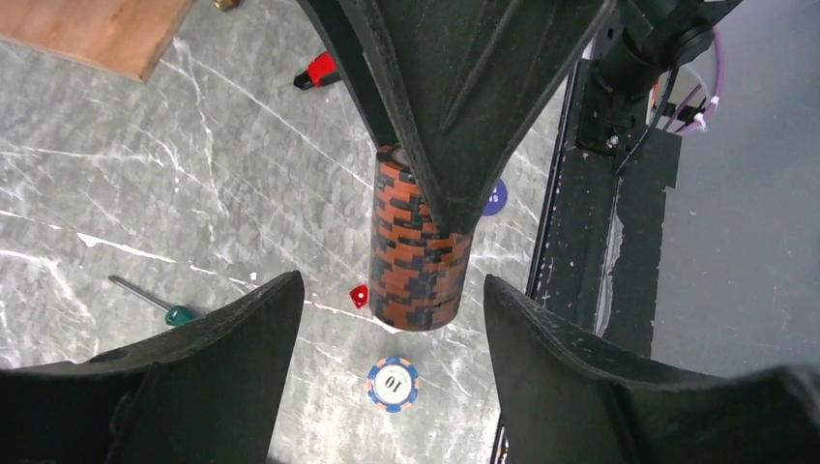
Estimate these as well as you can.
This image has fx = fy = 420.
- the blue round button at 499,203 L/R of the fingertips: right
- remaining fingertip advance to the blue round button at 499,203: 21 cm
